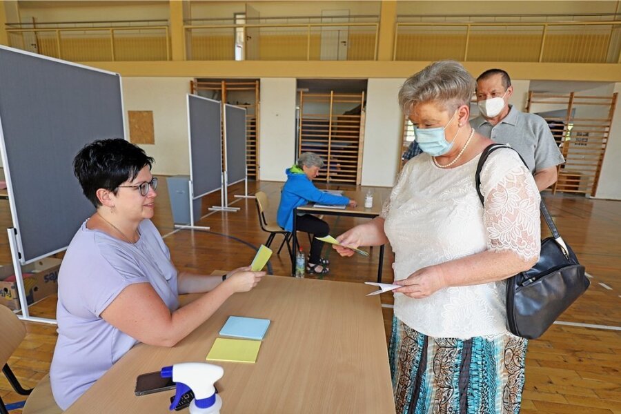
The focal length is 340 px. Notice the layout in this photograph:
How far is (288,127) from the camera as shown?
31.4 feet

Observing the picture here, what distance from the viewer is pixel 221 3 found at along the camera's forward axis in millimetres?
10352

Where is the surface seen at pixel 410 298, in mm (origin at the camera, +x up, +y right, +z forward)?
(-323, 352, 1201)

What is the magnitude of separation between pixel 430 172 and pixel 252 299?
2.71 feet

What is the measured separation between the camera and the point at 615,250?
184 inches

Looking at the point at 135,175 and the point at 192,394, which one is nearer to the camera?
the point at 192,394

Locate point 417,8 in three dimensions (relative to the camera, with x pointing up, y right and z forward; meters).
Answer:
(5.56, 2.99, 9.53)

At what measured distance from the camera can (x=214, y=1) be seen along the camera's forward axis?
33.2ft

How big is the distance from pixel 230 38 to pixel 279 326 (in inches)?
426

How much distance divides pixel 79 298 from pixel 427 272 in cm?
99

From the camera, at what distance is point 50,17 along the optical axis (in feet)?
36.6

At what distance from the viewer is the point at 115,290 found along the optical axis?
3.08 feet

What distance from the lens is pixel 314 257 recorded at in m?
3.75

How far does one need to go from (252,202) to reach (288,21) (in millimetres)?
6299

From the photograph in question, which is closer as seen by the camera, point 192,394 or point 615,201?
point 192,394

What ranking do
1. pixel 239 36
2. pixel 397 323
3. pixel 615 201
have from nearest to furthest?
pixel 397 323, pixel 615 201, pixel 239 36

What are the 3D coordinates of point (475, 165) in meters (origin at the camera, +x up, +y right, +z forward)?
(0.12, 0.49, 1.01)

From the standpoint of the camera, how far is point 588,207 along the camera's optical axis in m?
7.43

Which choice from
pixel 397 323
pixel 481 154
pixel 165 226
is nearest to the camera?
pixel 481 154

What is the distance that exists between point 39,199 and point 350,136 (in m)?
7.89

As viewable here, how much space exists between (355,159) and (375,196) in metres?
5.50

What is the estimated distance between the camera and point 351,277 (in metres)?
3.62
